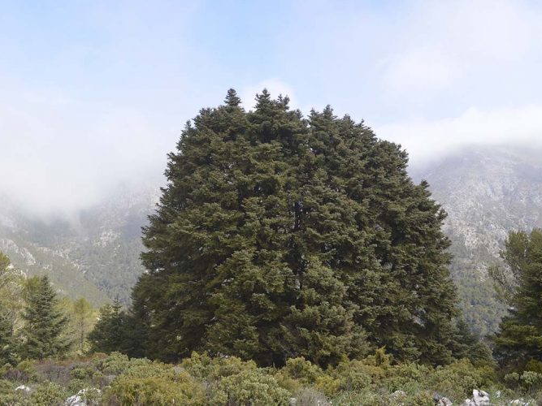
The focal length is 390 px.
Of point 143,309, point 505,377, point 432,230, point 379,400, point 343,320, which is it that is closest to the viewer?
point 379,400

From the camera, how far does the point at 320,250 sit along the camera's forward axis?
697 inches

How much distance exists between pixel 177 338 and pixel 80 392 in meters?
9.98

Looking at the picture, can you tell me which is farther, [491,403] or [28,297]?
[28,297]

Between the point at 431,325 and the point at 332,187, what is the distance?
807cm

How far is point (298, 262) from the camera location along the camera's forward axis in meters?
18.1

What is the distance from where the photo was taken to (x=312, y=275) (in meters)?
15.7

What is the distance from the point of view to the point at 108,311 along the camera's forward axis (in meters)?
37.4

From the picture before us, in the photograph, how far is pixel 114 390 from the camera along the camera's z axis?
7906 millimetres

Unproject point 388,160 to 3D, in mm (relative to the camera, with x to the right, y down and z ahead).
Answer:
(6277, -2269, 20606)

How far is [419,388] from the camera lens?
31.9 feet

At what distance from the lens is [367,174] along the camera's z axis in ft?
66.5

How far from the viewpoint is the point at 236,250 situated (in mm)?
16948

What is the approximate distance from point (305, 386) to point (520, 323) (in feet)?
24.1

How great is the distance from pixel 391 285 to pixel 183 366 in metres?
9.67

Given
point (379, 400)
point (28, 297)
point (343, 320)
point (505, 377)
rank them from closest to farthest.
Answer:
point (379, 400), point (505, 377), point (343, 320), point (28, 297)

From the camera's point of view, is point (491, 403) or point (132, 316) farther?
point (132, 316)

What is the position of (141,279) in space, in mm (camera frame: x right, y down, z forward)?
(-7024, 4180, 21270)

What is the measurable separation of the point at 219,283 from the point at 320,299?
487 cm

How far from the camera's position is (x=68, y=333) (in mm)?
38066

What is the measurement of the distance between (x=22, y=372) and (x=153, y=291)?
735cm

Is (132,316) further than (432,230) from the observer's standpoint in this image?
Yes

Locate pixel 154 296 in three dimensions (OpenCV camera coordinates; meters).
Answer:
(-6.00, 4.86, 20.21)
